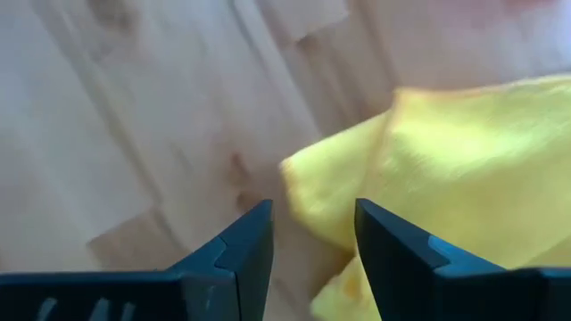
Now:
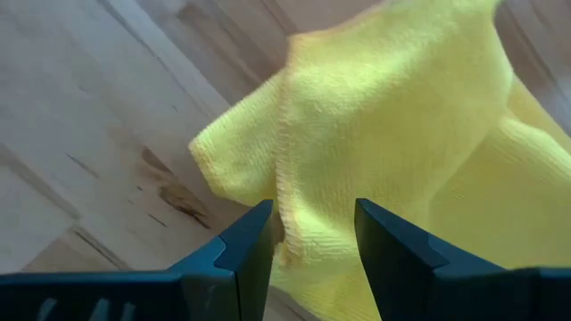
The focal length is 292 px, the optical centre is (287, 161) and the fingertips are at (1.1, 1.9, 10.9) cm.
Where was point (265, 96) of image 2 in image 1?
[361, 138]
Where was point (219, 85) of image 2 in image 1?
[317, 115]
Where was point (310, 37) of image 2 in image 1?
[417, 95]
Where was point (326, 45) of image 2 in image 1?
[434, 107]
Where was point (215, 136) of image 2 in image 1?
[306, 162]
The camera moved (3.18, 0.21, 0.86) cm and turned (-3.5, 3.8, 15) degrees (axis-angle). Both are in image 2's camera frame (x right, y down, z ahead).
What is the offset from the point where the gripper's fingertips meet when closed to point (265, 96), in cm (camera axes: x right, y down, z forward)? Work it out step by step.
Match in image 1: (361, 138)
Lens distortion: small
Corrected for the turn = (361, 138) rotated by (3.5, -3.8, -15) degrees = (331, 105)
Parallax in x = 331 - 265 = 66 px
Pixels from centre = 331 - 287 = 44 px
Depth = (focal length * move right - pixels from centre * move ahead) / parallax = (292 * 3.18 - 44 * 0.86) / 66 = (928.56 - 37.84) / 66 = 890.72 / 66 = 13.5 cm
Right of the camera = (x - centre x) * depth / focal length = (265 - 287) * 13.5 / 292 = -1.0 cm
Down from the camera = (y - centre y) * depth / focal length = (96 - 161) * 13.5 / 292 = -3.0 cm
From the fingertips = (right, down, depth) - fingertips = (-1.0, -3.0, 13.5) - (1.1, 1.9, 10.9) = (-2.1, -4.9, 2.6) cm
Would closing now pinch that exact spot? no
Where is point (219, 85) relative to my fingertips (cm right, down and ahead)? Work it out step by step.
Match in image 1: (317, 115)
Lens distortion: small
Corrected for the turn = (317, 115) rotated by (3.5, -3.8, -15) degrees = (283, 93)
Parallax in x = 283 - 219 = 64 px
Pixels from centre = 283 - 287 = -4 px
Depth = (focal length * move right - pixels from centre * move ahead) / parallax = (292 * 3.18 - (-4) * 0.86) / 64 = (928.56 - (-3.44)) / 64 = 932 / 64 = 14.6 cm
Right of the camera = (x - centre x) * depth / focal length = (219 - 287) * 14.6 / 292 = -3.4 cm
Down from the camera = (y - centre y) * depth / focal length = (85 - 161) * 14.6 / 292 = -3.8 cm
From the fingertips = (right, down, depth) - fingertips = (-3.4, -3.8, 14.6) - (1.1, 1.9, 10.9) = (-4.5, -5.7, 3.7) cm
Would closing now pinch that exact spot? no
